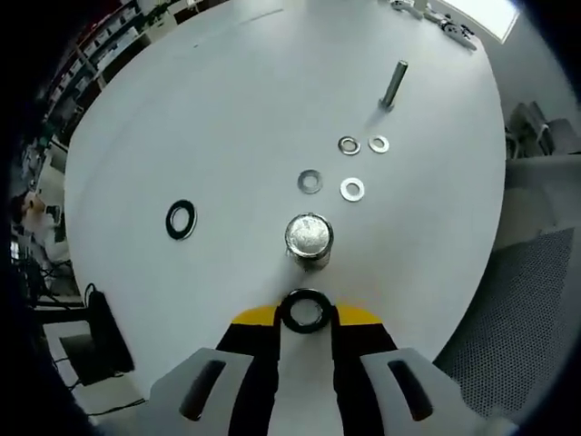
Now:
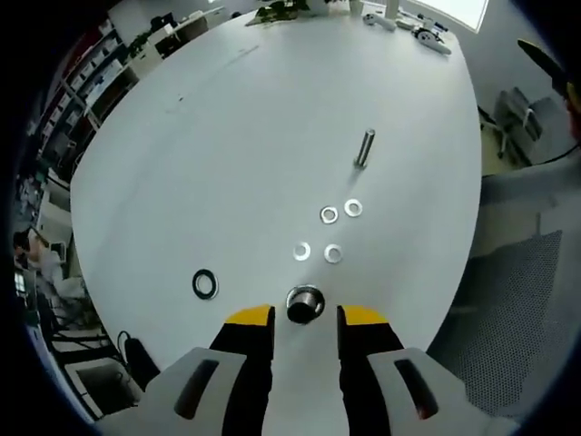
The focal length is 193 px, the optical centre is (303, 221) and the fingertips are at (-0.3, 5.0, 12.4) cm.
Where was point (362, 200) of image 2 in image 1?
[389, 137]
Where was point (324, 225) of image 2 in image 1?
[343, 156]
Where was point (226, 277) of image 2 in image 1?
[207, 211]
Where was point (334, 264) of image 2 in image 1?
[352, 203]
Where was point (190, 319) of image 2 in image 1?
[161, 265]
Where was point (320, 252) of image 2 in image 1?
[335, 186]
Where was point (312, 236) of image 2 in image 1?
[327, 166]
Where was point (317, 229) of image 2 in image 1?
[333, 159]
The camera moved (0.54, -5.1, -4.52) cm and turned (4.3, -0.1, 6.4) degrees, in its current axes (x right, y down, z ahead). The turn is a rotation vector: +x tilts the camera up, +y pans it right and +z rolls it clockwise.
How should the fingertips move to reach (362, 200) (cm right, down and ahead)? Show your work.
Match in image 1: (389, 137)
Lens distortion: too large to triangulate
Depth by eye ≈ 20.6 cm
Right of the camera ≈ 6.5 cm
Down from the camera ≈ -2.3 cm
Offset = (right, down, depth) − fingertips = (6.5, -2.3, 20.6) − (-0.3, 5.0, 12.4) = (6.8, -7.3, 8.2) cm
Is that point where the fingertips would close? no
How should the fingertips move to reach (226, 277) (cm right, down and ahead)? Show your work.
Match in image 1: (207, 211)
Lens distortion: too large to triangulate
Depth by eye ≈ 19.2 cm
Right of the camera ≈ -8.5 cm
Down from the camera ≈ 6.2 cm
Offset = (right, down, depth) − fingertips = (-8.5, 6.2, 19.2) − (-0.3, 5.0, 12.4) = (-8.2, 1.2, 6.8) cm
Is that point where the fingertips would close? no
